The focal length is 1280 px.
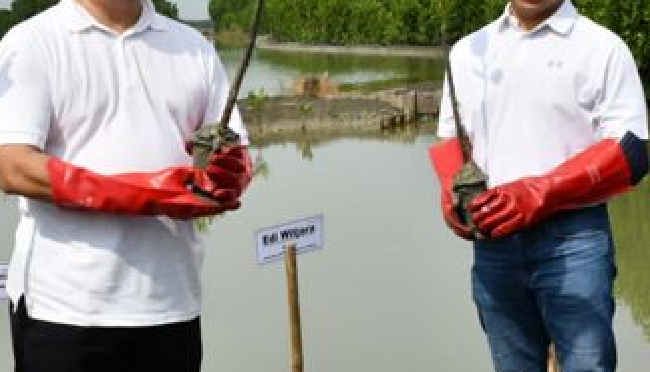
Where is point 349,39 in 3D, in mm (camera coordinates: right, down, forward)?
(899, -5490, 47780)

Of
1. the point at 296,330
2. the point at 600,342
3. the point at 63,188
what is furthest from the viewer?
the point at 296,330

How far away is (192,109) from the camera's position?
9.02ft

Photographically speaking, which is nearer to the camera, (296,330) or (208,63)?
(208,63)

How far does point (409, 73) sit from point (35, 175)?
81.7 feet

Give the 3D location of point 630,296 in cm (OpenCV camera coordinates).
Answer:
(166, 60, 709)

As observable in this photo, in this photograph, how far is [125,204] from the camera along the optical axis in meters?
2.53

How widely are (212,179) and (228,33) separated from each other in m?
62.3

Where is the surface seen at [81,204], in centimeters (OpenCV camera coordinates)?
(-48, 4, 252)

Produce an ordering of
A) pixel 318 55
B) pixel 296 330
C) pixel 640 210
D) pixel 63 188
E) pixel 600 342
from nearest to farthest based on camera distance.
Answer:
pixel 63 188, pixel 600 342, pixel 296 330, pixel 640 210, pixel 318 55

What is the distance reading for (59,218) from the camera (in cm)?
263

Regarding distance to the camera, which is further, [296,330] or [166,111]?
[296,330]

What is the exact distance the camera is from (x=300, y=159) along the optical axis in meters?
13.7

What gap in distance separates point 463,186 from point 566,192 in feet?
0.74

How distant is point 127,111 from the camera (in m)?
2.64

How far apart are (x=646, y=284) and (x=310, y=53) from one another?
38.5 metres

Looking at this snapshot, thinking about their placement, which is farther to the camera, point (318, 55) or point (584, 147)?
point (318, 55)

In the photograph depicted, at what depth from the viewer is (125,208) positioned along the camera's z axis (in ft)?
8.31

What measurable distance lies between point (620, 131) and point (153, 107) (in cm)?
107

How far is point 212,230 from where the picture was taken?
9.50m

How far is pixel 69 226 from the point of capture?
8.60 ft

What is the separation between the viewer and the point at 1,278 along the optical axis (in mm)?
3828

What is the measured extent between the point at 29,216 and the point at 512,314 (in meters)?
1.18
